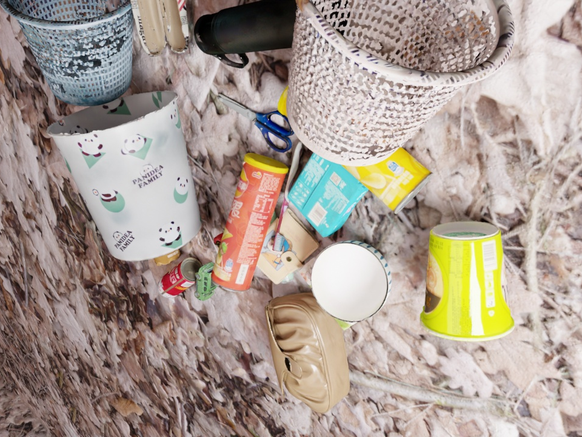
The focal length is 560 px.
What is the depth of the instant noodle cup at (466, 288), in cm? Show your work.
Edges: (466, 221), (466, 340)
Actual size across the view ≈ 14.6 cm
Size in pixels = 340 − 221 = 119 px
Distance = focal length × actual size ÷ size in pixels = 560 × 14.6 ÷ 119 = 68.7 cm
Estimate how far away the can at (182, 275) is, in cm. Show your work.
Edges: (160, 293), (200, 261)
Actual size across the view ≈ 11.0 cm
Size in pixels = √((200 − 160)² + (293 − 261)²) = 51 px
Distance = focal length × actual size ÷ size in pixels = 560 × 11.0 ÷ 51 = 120.8 cm
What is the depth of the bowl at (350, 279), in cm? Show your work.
Edges: (346, 240), (346, 327)
Actual size across the view ≈ 12.8 cm
Size in pixels = 327 − 240 = 87 px
Distance = focal length × actual size ÷ size in pixels = 560 × 12.8 ÷ 87 = 82.4 cm
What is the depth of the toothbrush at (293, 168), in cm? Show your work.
Edges: (298, 142), (277, 252)
Actual size across the view ≈ 17.6 cm
Size in pixels = √((298 − 277)² + (252 − 142)²) = 112 px
Distance = focal length × actual size ÷ size in pixels = 560 × 17.6 ÷ 112 = 88.0 cm
